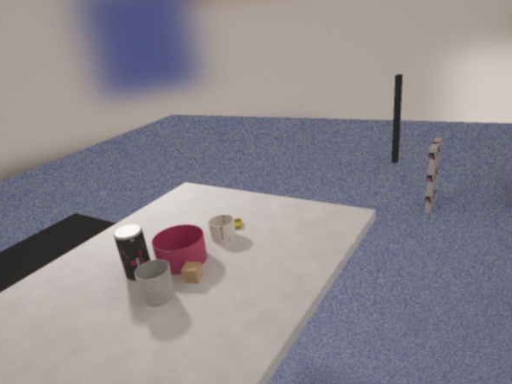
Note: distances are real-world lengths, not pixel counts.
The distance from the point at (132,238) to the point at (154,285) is 13.5 cm.
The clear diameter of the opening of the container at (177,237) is 12.6 cm.
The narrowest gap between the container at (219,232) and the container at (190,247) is 3.7 cm.
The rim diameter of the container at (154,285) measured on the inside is 7.2 cm.
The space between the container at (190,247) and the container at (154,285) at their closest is 4.4 cm.
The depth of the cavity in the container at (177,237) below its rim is 6.3 cm.
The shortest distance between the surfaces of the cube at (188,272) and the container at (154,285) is 2.8 cm.
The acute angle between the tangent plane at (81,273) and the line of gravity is 90°.
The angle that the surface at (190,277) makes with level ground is 90°.
